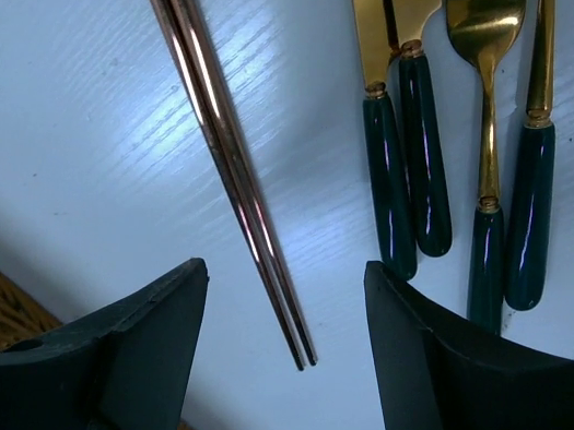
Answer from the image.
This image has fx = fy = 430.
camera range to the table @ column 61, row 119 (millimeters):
182
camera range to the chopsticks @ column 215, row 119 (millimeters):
169
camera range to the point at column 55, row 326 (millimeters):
248
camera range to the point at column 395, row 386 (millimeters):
99
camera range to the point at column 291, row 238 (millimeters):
194
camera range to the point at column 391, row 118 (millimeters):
152
